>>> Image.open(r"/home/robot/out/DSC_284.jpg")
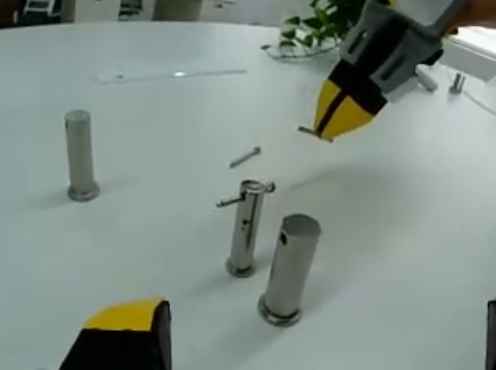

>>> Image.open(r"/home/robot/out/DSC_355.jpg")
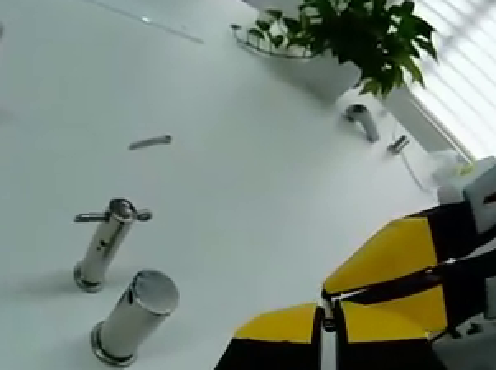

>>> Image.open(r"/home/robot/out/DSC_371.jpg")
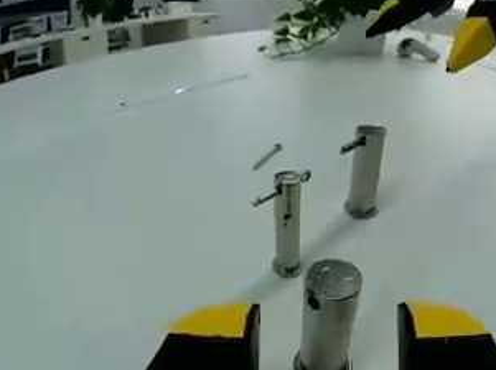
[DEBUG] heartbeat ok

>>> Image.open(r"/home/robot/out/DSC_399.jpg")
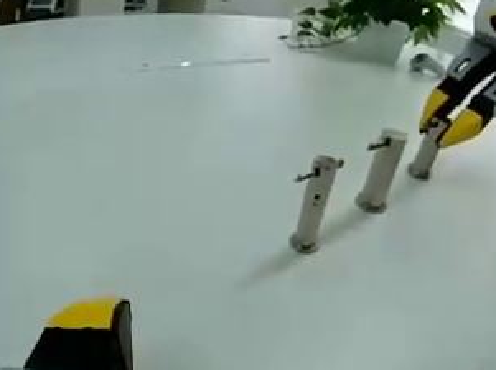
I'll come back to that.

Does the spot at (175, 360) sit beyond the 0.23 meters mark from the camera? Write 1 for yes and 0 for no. 0
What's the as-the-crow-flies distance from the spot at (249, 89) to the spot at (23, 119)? Around 0.303 meters.
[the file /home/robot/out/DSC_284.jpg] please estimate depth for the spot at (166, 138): Around 0.358 meters.
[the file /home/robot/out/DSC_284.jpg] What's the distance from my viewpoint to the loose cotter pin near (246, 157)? Around 0.348 meters.
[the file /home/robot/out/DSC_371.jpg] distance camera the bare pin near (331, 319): Around 0.111 meters.
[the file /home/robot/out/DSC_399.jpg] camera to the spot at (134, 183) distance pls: Around 0.255 meters.
